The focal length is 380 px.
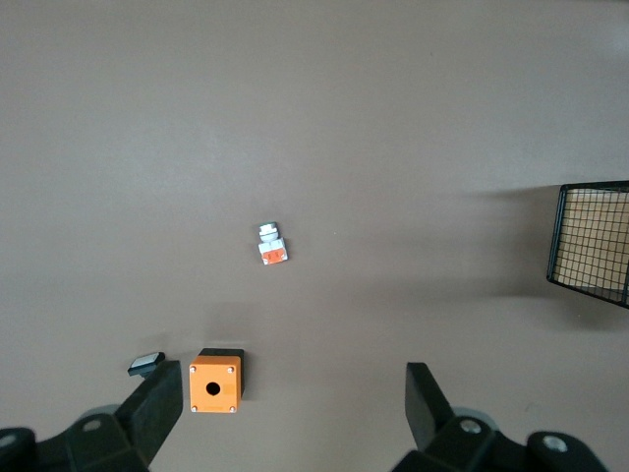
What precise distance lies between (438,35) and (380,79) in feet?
0.356

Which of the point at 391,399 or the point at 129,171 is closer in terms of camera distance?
the point at 129,171

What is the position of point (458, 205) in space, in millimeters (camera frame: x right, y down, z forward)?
(225, -56, 607)

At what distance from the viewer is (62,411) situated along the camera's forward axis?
0.648 metres

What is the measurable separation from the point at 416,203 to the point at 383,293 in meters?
0.155

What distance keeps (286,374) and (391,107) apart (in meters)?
0.465

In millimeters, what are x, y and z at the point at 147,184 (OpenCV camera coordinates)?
(-270, -89, 604)

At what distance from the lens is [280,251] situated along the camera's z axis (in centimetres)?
59.1

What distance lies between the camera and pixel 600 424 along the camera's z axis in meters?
0.647

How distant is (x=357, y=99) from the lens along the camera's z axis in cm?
58.9

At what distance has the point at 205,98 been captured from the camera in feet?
1.932

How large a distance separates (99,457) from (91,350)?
2.145 feet

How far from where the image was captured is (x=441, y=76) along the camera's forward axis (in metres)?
0.584

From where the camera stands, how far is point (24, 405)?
2.119ft

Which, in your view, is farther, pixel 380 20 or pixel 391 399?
pixel 391 399

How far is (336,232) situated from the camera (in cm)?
61.3

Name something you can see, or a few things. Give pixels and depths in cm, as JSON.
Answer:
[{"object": "orange-red block", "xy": [270, 245], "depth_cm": 58.9}]

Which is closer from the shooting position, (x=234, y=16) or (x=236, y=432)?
(x=234, y=16)
